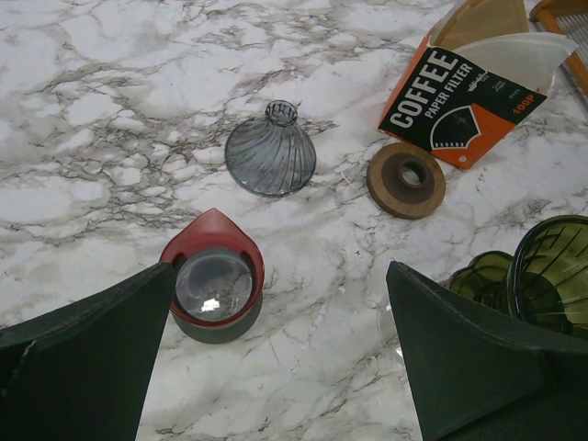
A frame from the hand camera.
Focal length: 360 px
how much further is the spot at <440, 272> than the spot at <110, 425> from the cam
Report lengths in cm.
Close to 32.3 cm.
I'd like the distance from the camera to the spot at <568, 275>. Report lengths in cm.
About 23.7 cm from the camera.
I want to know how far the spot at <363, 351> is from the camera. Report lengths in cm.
37.6 cm.
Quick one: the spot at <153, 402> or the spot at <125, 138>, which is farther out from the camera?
the spot at <125, 138>
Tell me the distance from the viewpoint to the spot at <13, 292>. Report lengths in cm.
The depth is 33.7 cm.
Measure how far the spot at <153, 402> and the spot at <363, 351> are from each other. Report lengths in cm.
The distance is about 20.9 cm.
